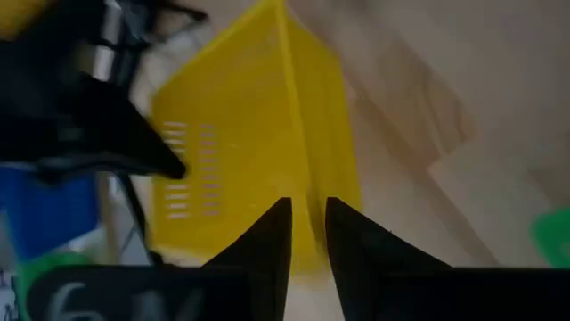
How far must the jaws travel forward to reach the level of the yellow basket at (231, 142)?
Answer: About 5.0 in.
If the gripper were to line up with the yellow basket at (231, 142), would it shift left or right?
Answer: Left.
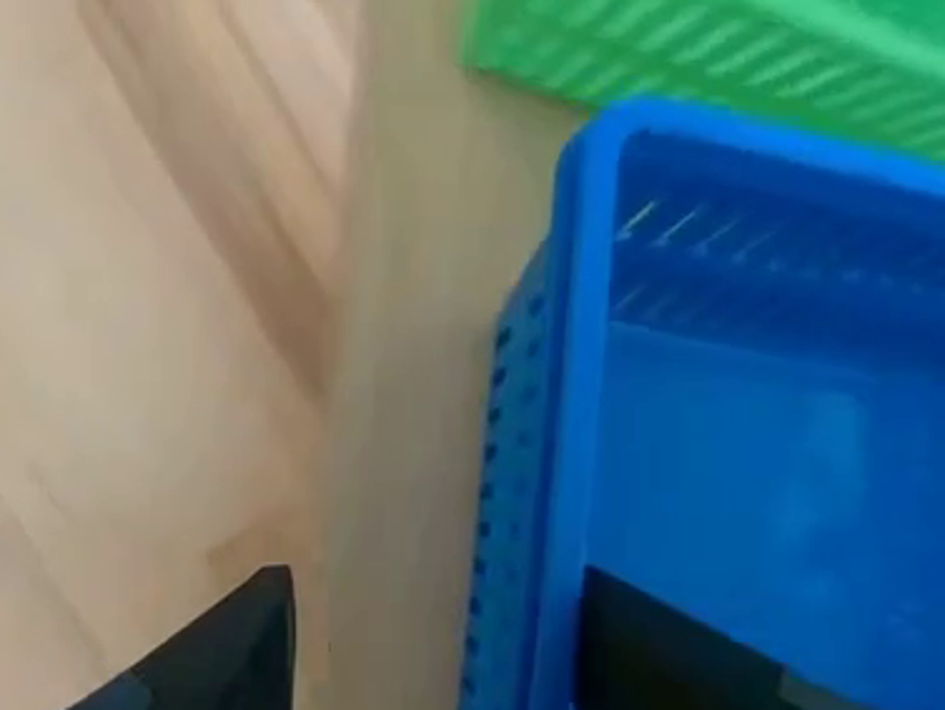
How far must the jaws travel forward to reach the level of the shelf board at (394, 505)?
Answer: About 2.1 in.
